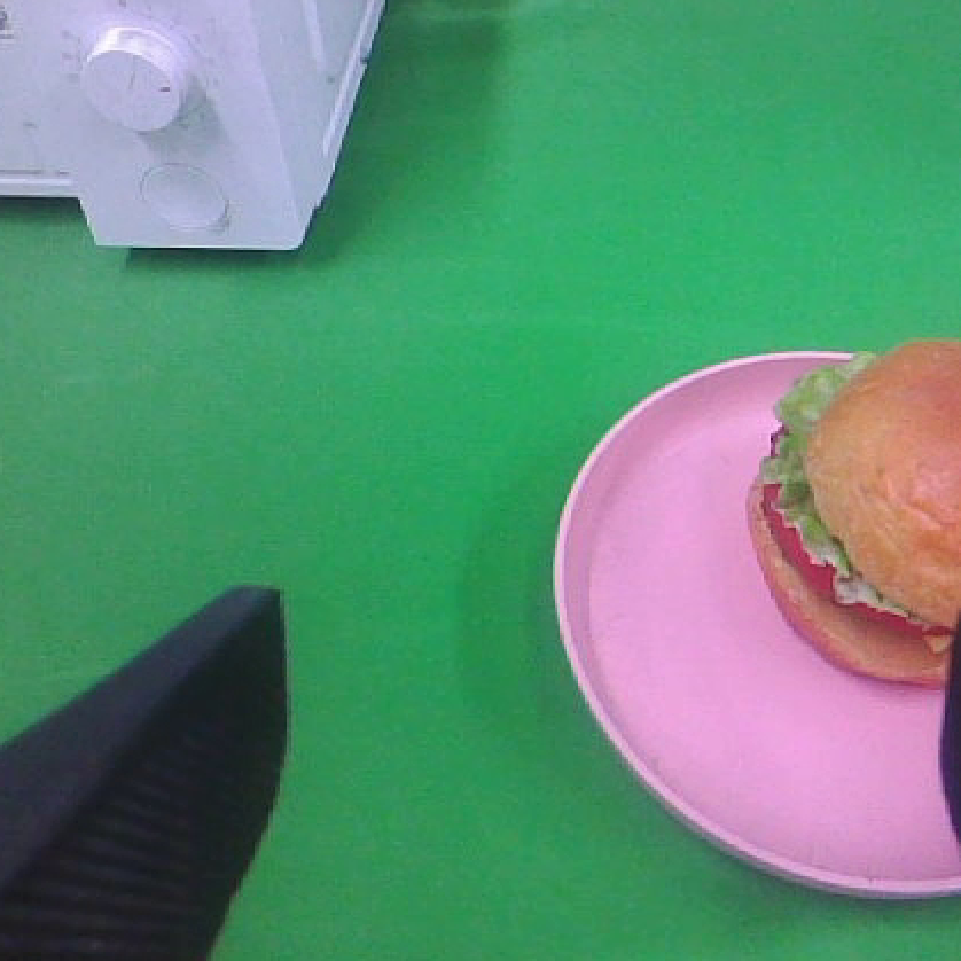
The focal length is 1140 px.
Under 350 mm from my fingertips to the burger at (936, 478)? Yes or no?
Yes.
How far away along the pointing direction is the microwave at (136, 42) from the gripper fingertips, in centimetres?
I'd say 35.7 cm.
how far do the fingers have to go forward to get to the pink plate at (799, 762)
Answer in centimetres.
The pink plate at (799, 762): 19.1 cm.
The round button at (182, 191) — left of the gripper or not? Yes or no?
Yes.
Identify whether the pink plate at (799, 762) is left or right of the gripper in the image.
It's right for the pink plate at (799, 762).
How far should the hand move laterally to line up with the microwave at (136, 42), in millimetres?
That's 180 mm left.
